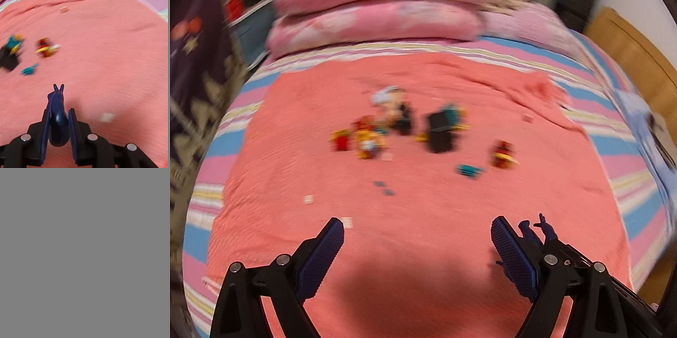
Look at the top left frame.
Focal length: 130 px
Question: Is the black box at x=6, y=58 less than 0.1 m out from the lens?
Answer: no

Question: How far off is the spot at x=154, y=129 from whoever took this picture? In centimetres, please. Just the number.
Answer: 18.1

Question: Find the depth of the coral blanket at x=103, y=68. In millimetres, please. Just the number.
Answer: 244

